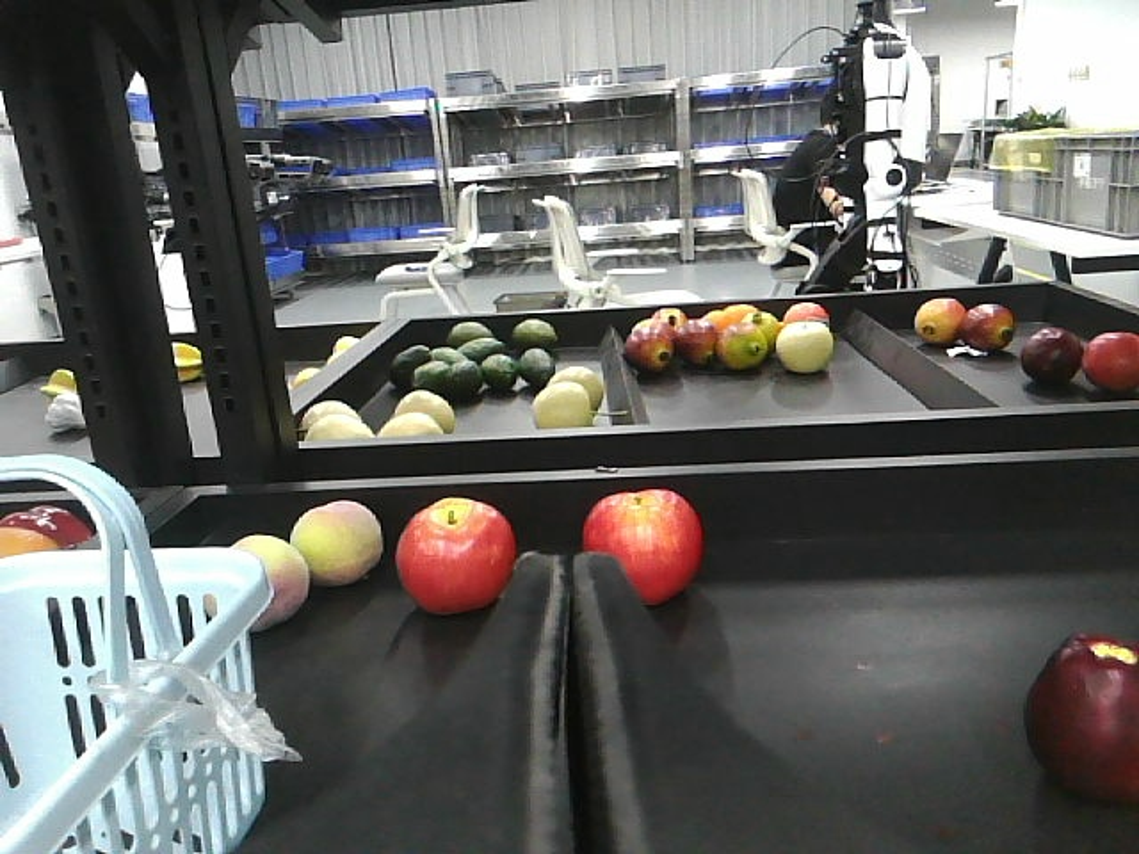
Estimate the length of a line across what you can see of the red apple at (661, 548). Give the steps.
Actual size ≈ 9.5 cm
Endpoints: (605, 498), (693, 576)
Apparent size = √((693 - 605)² + (576 - 498)²) = 118 px
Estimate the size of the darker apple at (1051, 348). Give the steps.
Actual size ≈ 7.4 cm
Endpoints: (1051, 328), (1051, 383)
Apparent size = 383 - 328 = 55 px
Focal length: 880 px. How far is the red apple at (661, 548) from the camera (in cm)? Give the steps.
Depth = focal length · actual size / apparent size = 880 · 9.5 / 118 = 70.8 cm
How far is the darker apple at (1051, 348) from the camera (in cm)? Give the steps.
Depth = focal length · actual size / apparent size = 880 · 7.4 / 55 = 118.4 cm
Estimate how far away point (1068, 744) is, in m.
0.47
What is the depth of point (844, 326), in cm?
155.4
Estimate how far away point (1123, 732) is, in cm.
45.1
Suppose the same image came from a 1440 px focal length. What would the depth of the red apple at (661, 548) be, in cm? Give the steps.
Depth = focal length · actual size / apparent size = 1440 · 9.5 / 118 = 115.9 cm
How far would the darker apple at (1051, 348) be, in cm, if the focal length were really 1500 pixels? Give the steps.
Depth = focal length · actual size / apparent size = 1500 · 7.4 / 55 = 201.8 cm
